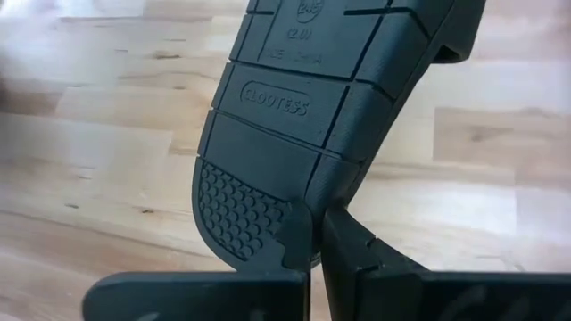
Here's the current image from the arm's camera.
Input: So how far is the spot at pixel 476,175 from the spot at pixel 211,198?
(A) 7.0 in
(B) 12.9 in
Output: (A)
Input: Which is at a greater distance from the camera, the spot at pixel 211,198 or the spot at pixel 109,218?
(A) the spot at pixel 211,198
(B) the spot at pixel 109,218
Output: (B)
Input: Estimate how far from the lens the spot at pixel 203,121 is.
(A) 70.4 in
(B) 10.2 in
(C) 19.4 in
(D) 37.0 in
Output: (B)
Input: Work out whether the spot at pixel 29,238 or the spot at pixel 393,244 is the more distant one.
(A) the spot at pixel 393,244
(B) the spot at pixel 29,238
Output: (B)
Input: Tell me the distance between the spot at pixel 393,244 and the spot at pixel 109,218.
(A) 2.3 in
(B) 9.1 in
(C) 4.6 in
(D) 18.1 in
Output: (B)
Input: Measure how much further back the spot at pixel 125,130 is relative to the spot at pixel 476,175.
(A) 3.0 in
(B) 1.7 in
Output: (A)
